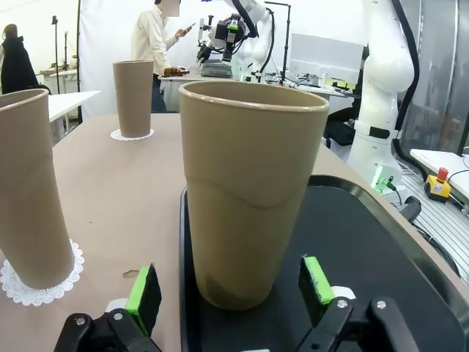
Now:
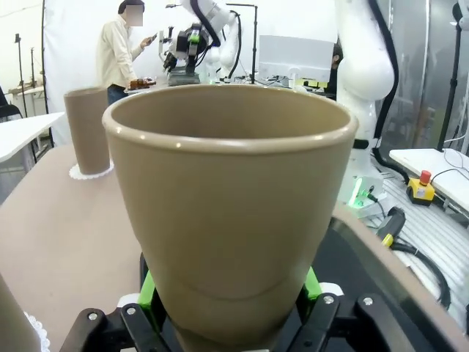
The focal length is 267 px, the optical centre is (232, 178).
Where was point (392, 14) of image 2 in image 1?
[422, 22]
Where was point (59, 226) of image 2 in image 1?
[101, 173]
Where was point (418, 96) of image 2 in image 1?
[444, 105]
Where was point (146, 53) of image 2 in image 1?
[180, 44]
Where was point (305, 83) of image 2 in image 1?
[335, 84]
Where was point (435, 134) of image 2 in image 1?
[457, 143]
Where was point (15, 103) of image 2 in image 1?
[45, 84]
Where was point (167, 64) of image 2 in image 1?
[201, 55]
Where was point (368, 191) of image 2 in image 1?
[388, 180]
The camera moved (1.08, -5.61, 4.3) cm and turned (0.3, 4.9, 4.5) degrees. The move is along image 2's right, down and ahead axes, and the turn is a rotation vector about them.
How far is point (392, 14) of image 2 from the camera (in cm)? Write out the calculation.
In image 1: (422, 22)
Lens distortion: too large to triangulate
Depth by eye ≈ 239.4 cm
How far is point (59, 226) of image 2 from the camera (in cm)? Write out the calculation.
In image 1: (101, 173)
Lens distortion: too large to triangulate
Depth by eye ≈ 32.0 cm
